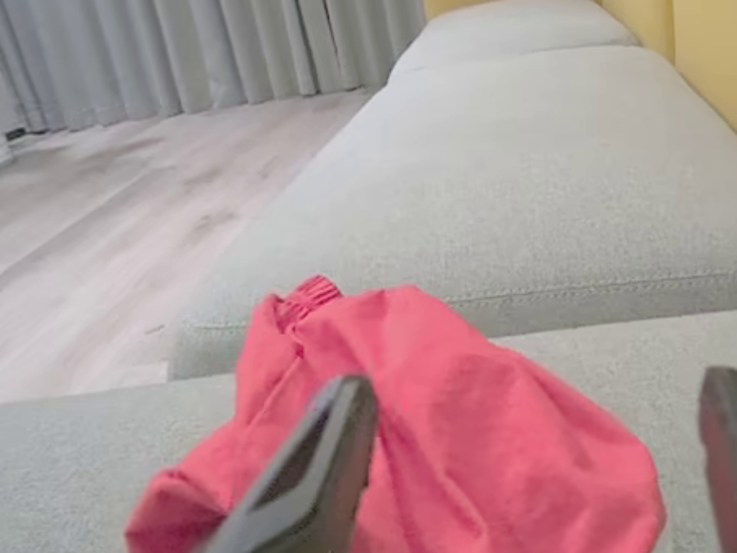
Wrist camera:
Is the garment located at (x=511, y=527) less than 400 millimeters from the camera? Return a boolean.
True
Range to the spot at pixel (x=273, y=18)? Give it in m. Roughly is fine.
3.66
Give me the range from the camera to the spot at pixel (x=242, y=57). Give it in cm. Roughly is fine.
375
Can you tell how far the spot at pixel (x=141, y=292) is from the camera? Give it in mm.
1775
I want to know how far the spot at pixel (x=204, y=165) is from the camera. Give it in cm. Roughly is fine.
279
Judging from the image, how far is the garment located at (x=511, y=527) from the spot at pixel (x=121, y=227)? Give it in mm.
2172
